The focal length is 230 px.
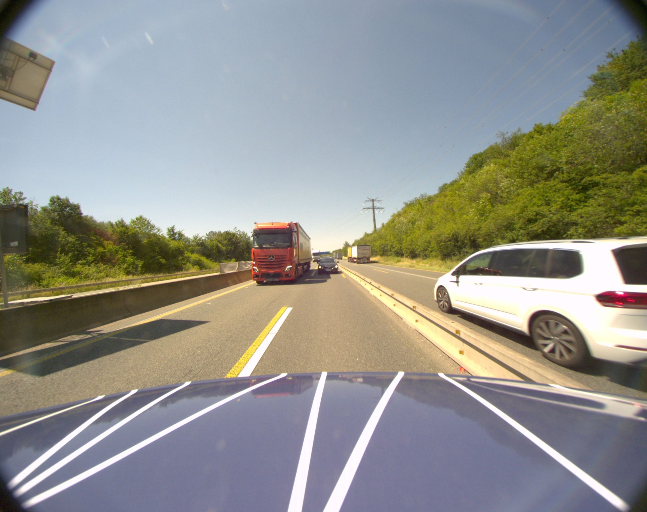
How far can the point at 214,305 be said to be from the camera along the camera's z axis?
8.51 metres

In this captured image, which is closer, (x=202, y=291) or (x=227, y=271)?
(x=202, y=291)

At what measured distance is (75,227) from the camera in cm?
3284

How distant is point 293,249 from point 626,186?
15.6 meters

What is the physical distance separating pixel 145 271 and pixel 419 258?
41.9 m

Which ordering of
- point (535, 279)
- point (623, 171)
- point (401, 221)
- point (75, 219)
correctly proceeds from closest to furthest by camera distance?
point (535, 279), point (623, 171), point (75, 219), point (401, 221)

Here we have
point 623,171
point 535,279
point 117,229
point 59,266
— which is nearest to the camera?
point 535,279

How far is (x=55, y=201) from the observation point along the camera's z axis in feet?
99.4

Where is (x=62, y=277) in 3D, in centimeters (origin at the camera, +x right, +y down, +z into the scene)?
(-2803, 203, 2425)

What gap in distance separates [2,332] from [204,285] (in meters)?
7.02

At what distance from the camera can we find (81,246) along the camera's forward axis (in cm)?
3010

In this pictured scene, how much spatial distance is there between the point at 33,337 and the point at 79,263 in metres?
33.8

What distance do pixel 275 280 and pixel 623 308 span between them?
1219 centimetres

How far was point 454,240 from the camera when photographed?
21.9 metres

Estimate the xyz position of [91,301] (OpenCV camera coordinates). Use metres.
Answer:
(-6.05, 1.12, 5.90)

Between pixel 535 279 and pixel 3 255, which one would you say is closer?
pixel 535 279

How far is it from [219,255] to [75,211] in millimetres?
33481

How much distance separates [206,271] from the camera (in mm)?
45412

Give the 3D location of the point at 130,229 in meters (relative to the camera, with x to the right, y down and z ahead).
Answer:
(-31.34, -4.63, 36.58)

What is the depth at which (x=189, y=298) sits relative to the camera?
32.2 feet

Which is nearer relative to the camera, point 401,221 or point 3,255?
point 3,255

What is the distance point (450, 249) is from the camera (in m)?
22.5

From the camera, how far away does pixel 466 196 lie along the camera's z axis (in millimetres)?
21712
